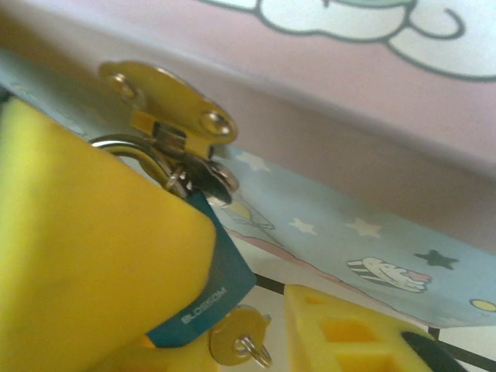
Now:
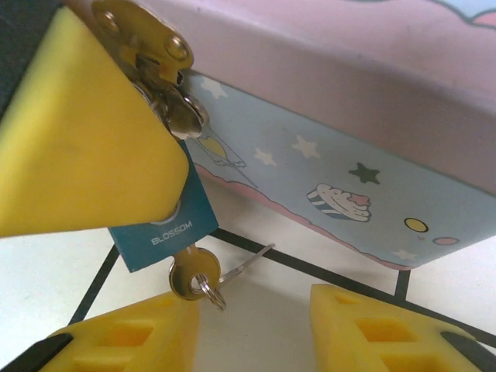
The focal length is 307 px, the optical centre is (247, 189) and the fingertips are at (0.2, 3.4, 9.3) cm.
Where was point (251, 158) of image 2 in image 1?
[284, 224]
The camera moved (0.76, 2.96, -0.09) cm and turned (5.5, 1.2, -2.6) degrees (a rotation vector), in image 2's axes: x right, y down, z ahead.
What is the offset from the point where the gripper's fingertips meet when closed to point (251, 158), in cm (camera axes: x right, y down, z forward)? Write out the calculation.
In image 1: (284, 224)
Lens distortion: small
Corrected for the turn = (284, 224) rotated by (-5.5, -1.2, 2.6) degrees = (276, 256)
Parallax in y = 256 − 158 = 98 px
Pixels from centre = 256 − 189 = 67 px
Depth = (focal length × move down − pixels from centre × move ahead) / parallax = (307 × 2.96 − 67 × (-0.09)) / 98 = (908.72 − (-6.03)) / 98 = 914.75 / 98 = 9.3 cm
Right of the camera = (x − centre x) × depth / focal length = (251 − 247) × 9.3 / 307 = 0.1 cm
Down from the camera = (y − centre y) × depth / focal length = (158 − 189) × 9.3 / 307 = -0.9 cm
From the fingertips = (right, down, depth) − fingertips = (0.1, -0.9, 9.3) − (0.2, 3.4, 9.3) = (-0.1, -4.3, 0.0) cm
Between the fingers? no
